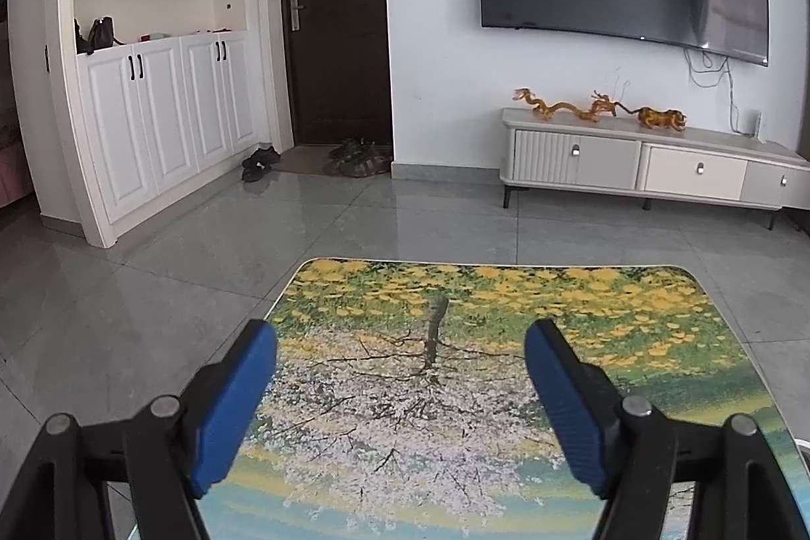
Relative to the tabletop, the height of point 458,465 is 0.000 m.
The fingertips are 0.224 m off the tabletop.
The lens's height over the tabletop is 0.311 m.
